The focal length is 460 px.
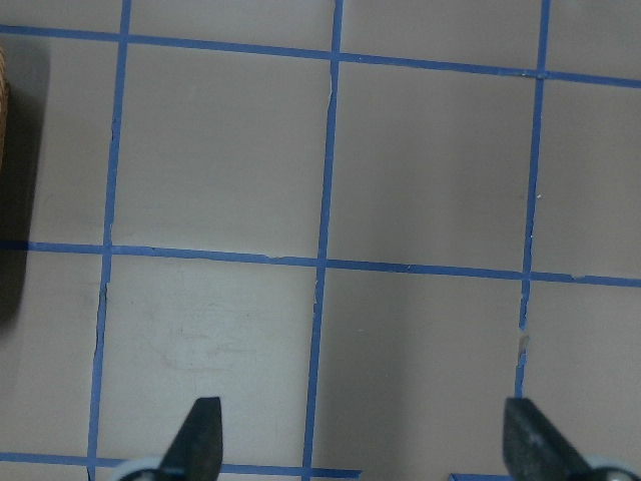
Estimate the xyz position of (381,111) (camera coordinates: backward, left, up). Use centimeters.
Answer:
(-53.9, -6.7, 15.1)

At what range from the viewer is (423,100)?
54.1cm

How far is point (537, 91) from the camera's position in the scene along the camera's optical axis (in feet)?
1.799

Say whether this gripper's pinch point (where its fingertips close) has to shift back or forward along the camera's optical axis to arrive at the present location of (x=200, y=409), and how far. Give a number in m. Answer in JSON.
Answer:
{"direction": "back", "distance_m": 0.024}

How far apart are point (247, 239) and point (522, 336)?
33.9cm

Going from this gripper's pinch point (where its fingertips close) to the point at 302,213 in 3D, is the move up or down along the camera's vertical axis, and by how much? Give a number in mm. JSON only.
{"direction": "up", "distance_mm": 90}

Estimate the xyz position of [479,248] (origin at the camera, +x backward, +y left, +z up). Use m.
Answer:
(-0.543, -0.182, -0.007)

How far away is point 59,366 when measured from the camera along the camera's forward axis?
1.691 ft

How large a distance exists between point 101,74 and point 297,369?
40.0cm

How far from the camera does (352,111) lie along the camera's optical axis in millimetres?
537

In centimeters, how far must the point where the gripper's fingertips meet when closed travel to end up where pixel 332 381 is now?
38.5

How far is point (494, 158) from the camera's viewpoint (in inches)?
21.45

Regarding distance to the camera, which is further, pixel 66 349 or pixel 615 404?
pixel 615 404

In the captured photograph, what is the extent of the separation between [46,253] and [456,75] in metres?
0.508

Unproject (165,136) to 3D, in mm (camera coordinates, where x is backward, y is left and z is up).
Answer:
(-525, 178, 119)

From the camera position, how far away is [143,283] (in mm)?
522

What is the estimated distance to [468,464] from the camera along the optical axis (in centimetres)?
53.9

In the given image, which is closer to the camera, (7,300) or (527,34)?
(7,300)

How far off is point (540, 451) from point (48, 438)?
559mm

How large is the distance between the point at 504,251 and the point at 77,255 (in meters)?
0.487

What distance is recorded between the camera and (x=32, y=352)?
51.4cm

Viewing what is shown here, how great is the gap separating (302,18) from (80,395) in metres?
0.495

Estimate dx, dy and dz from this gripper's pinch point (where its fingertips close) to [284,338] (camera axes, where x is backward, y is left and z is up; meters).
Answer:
(-0.369, 0.056, -0.052)

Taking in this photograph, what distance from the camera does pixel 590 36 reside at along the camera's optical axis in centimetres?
55.3
